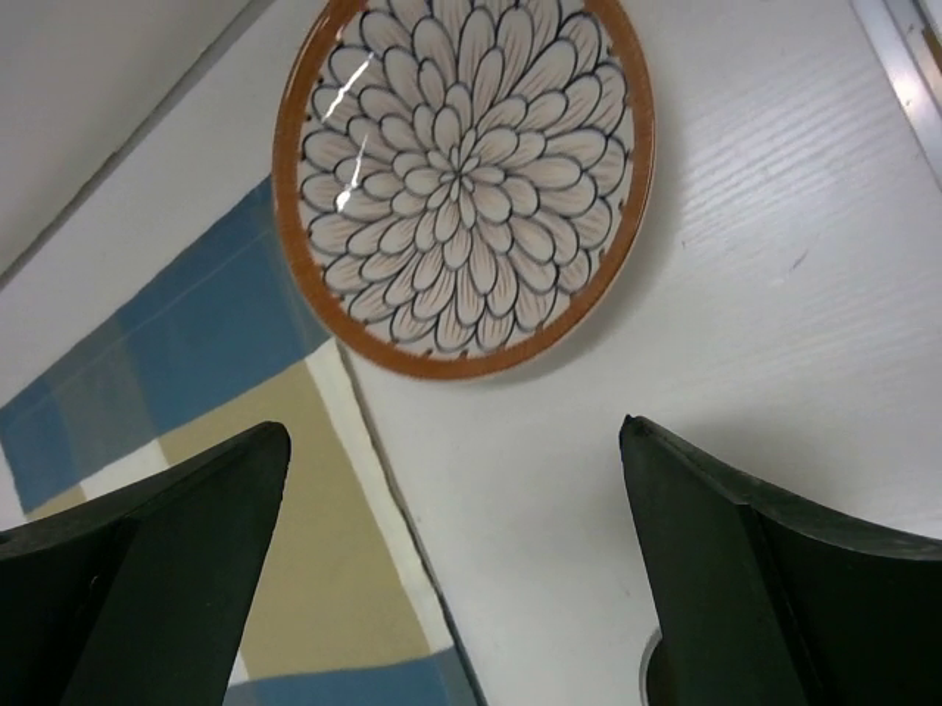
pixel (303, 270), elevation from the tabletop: 0.03 m
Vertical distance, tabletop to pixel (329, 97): 0.02 m
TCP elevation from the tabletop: 0.14 m
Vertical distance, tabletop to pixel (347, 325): 0.03 m
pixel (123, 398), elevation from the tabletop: 0.00 m
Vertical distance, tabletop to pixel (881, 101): 0.00 m
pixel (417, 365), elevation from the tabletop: 0.03 m
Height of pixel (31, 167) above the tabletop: 0.03 m
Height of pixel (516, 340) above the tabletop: 0.02 m
